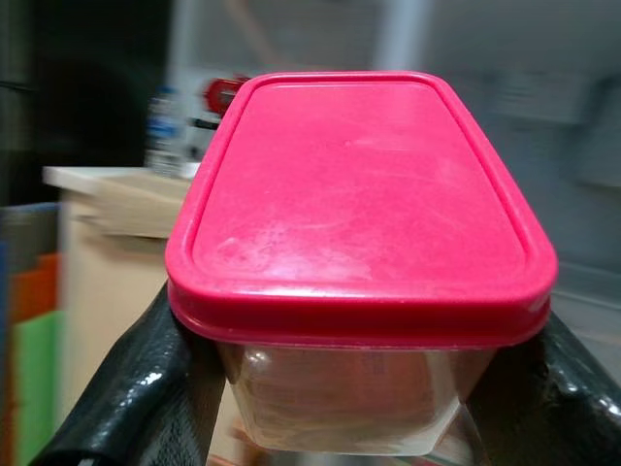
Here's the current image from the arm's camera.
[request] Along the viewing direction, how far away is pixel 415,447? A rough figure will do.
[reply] Approximately 93 mm.
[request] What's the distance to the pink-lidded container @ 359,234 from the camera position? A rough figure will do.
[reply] Approximately 64 mm.
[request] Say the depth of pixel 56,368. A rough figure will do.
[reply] Approximately 910 mm.
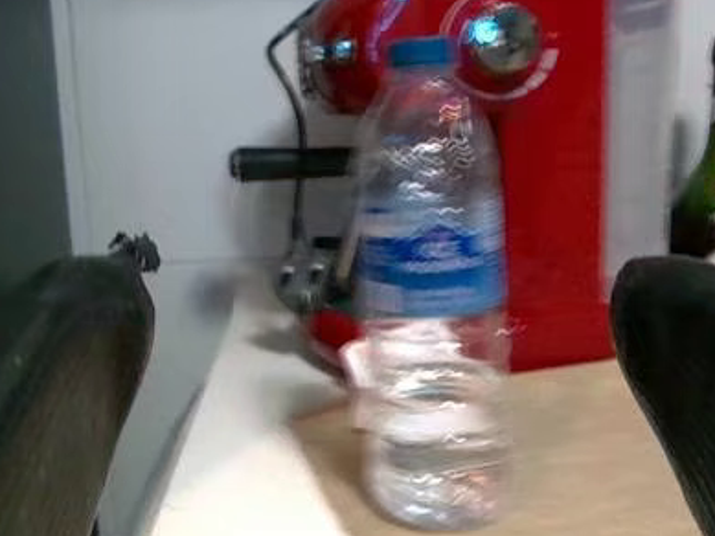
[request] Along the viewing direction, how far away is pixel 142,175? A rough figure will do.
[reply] Approximately 687 mm.
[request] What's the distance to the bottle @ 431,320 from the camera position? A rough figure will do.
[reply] Approximately 314 mm.
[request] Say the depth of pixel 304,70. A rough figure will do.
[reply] Approximately 523 mm.
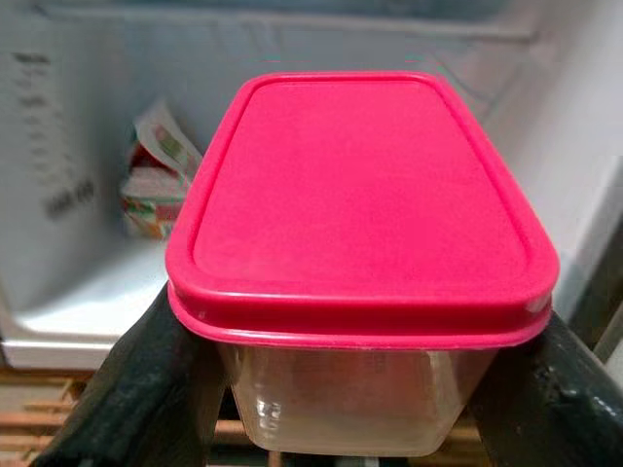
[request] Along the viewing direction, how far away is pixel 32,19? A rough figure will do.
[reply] Approximately 253 mm.
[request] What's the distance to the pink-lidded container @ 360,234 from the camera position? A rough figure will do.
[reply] Approximately 65 mm.
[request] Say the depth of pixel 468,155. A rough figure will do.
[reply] Approximately 80 mm.
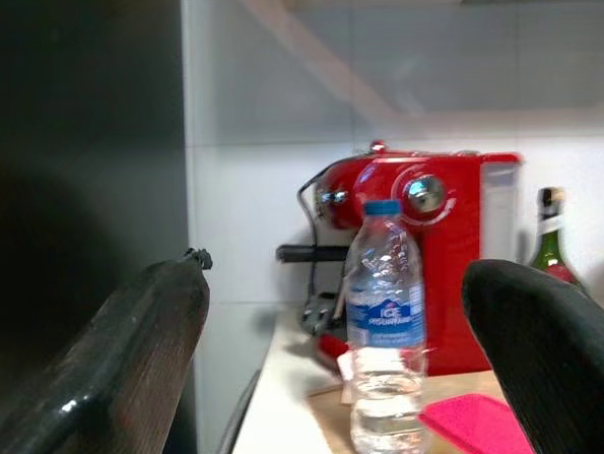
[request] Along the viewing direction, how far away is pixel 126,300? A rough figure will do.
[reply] Approximately 70 mm.
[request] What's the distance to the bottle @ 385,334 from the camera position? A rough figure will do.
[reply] Approximately 314 mm.
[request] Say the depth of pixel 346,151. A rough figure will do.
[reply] Approximately 720 mm.
